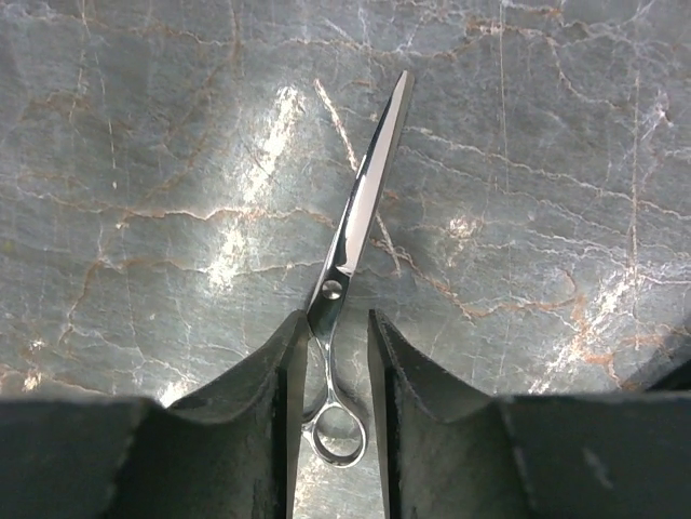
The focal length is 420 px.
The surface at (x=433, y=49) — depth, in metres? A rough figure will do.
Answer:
Roughly 0.12 metres.
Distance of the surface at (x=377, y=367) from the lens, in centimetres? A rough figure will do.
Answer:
11 centimetres.
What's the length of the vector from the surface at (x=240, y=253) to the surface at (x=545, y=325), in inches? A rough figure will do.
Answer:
Roughly 4 inches in a straight line.
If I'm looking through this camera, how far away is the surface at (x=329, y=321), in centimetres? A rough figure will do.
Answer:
Depth: 16 centimetres.
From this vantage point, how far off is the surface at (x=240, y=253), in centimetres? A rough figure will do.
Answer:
Depth: 15 centimetres.
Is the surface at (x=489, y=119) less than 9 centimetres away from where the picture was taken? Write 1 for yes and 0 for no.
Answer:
0
